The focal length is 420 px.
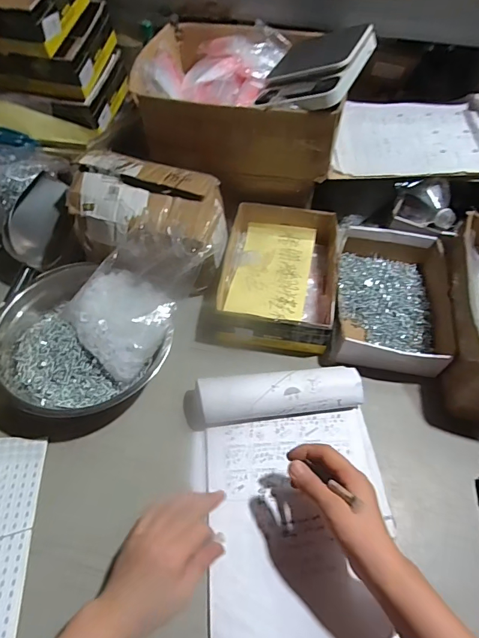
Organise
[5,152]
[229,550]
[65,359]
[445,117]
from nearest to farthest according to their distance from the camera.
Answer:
[229,550]
[65,359]
[5,152]
[445,117]

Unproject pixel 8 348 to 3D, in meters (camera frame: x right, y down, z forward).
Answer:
(-0.327, 0.041, 0.591)

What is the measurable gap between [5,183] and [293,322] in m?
0.517

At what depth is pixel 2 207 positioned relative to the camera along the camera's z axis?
68.9 cm

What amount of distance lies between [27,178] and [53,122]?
0.156 meters

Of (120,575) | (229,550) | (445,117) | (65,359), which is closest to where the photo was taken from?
(120,575)

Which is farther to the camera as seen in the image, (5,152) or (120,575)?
(5,152)

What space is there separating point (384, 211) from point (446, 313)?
260 millimetres

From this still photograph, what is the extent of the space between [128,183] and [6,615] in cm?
54.9

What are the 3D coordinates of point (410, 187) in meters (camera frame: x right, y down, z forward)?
(0.299, -0.229, 0.731)

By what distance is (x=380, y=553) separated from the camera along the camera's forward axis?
38.7 centimetres

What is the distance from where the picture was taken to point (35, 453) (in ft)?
1.782

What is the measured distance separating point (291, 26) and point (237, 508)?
80.6 centimetres

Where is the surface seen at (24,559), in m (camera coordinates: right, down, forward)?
(-0.246, 0.276, 0.479)

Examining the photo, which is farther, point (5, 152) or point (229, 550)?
point (5, 152)

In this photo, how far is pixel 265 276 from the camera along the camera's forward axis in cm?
70.2

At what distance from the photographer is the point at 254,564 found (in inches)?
19.13

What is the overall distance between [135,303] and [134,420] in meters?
0.167

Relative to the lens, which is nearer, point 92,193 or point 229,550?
point 229,550

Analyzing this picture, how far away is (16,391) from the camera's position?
22.37 inches

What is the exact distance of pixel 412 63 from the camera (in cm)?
89.9

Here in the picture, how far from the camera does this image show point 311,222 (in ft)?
2.479

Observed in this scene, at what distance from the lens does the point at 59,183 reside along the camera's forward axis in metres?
0.708
